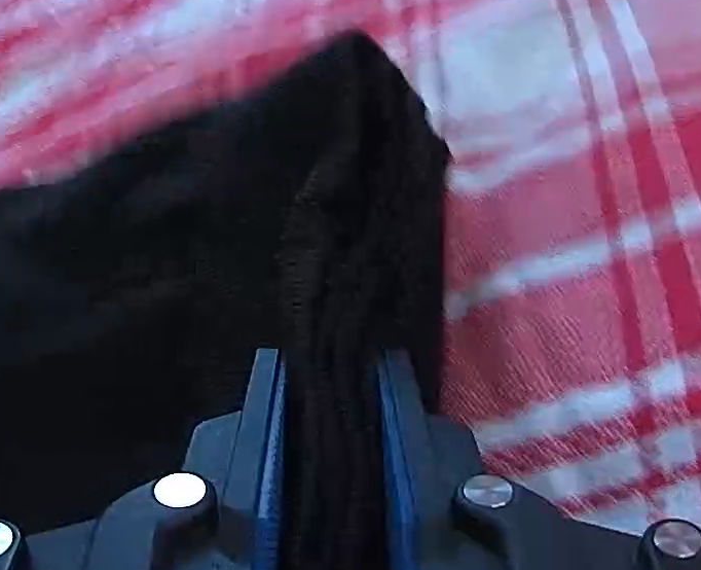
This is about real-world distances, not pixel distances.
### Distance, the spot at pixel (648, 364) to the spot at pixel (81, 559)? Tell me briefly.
roughly 10.4 cm

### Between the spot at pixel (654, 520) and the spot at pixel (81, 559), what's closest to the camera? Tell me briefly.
That would be the spot at pixel (81, 559).

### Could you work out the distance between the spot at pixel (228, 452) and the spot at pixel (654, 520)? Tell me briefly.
About 7.4 cm.

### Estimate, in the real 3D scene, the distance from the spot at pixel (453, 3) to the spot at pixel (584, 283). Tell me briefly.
Just about 14.7 cm.

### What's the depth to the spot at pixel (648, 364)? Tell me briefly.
11.5 cm or so.

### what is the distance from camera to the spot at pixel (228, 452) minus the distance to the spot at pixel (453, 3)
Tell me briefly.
Looks like -14.0 cm.

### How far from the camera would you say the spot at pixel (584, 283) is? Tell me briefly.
The spot at pixel (584, 283) sits about 13.5 cm away.

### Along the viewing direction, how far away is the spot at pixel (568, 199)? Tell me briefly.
15.1 cm from the camera.

